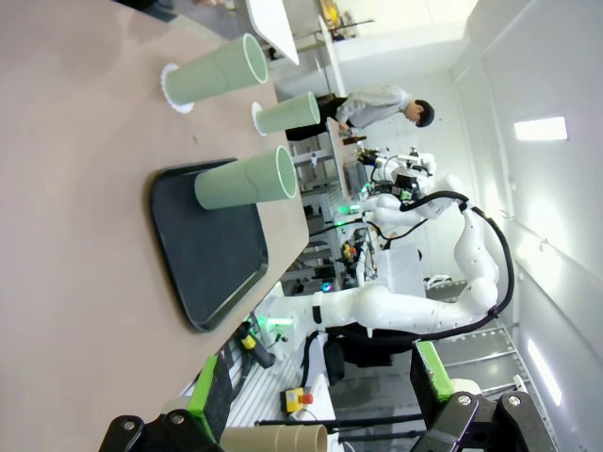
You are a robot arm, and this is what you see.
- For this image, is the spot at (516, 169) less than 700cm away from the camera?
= yes
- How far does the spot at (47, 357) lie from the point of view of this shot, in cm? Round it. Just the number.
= 25
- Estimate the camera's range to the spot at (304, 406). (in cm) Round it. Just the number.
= 106
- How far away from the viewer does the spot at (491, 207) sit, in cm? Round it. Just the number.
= 427
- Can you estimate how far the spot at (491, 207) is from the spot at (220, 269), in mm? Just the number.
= 4621
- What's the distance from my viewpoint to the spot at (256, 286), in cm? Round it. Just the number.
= 73
